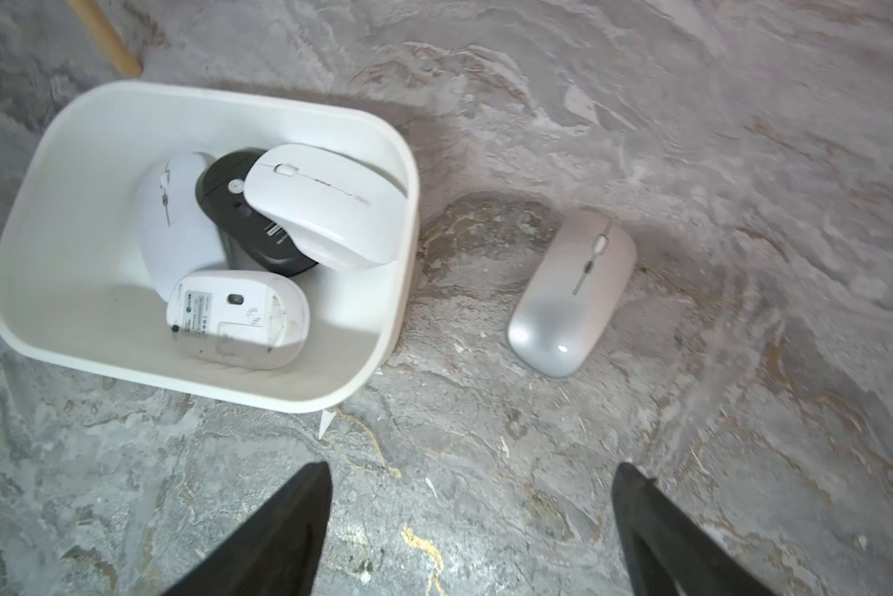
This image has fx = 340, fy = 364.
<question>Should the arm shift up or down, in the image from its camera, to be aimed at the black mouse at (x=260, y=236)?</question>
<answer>Up</answer>
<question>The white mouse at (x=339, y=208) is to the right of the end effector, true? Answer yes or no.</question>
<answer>No</answer>
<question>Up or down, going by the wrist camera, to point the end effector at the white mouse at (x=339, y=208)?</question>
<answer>Up</answer>
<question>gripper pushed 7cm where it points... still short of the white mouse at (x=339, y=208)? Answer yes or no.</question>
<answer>Yes</answer>
